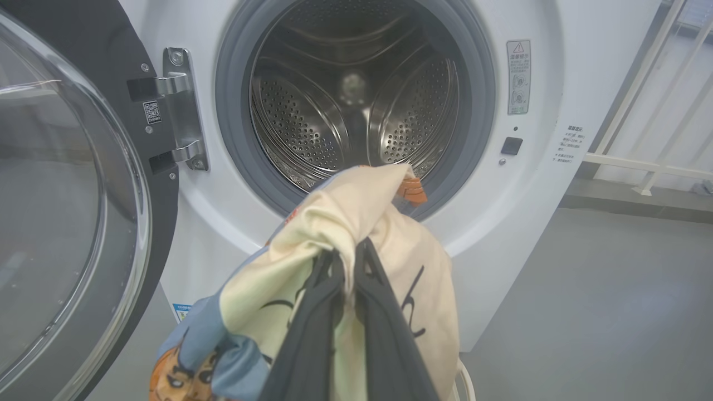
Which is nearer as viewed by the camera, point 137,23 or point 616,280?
point 137,23

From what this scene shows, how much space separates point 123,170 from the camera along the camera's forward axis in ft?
0.607

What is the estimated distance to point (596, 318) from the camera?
668mm

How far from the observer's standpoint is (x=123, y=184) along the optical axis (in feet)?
0.626

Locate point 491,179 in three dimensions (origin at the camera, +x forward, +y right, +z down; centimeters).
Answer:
(36.8, 18.7, -1.8)

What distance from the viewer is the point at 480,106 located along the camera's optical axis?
1.047 feet

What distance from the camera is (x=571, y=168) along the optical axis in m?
0.343

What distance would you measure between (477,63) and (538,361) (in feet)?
2.068

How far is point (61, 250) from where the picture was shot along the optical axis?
215mm

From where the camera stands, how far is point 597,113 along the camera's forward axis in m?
0.307

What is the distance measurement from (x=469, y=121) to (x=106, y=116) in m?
0.342

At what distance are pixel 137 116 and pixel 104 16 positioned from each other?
3.20 inches

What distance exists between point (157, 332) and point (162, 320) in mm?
23

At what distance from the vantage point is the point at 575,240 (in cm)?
96.9

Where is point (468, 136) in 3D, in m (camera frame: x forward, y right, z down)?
(0.340, 0.143, -0.070)

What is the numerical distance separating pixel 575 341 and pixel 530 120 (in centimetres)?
60.5

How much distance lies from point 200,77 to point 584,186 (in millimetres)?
1548

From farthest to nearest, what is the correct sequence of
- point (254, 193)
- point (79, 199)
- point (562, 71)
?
point (254, 193)
point (562, 71)
point (79, 199)

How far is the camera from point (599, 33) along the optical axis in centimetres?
26.4

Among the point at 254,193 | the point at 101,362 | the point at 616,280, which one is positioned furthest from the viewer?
the point at 616,280

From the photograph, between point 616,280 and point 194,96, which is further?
point 616,280

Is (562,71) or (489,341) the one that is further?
(489,341)

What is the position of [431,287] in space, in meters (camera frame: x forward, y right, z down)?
(0.118, 0.033, 0.041)
